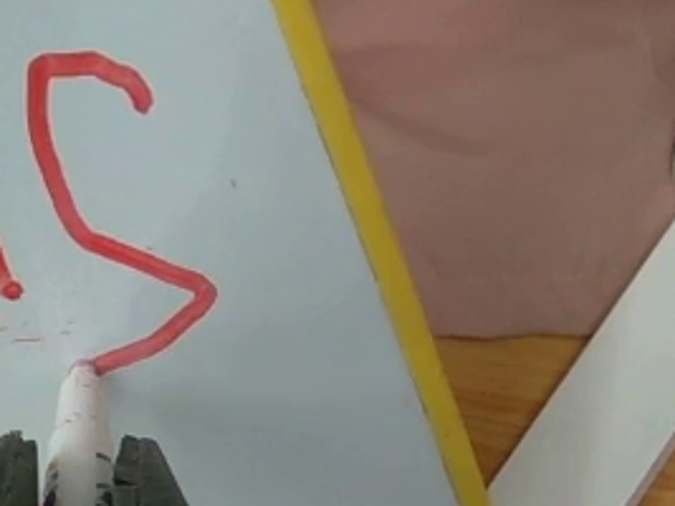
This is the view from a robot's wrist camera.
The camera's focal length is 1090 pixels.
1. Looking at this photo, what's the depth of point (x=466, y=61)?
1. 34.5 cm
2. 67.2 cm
1
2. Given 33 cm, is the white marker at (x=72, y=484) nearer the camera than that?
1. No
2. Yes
2
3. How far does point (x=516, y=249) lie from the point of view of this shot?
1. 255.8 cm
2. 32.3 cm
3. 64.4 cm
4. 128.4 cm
2
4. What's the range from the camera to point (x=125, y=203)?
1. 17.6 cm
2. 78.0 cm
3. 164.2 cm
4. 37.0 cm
1
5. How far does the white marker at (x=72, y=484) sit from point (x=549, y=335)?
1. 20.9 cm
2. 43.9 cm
1
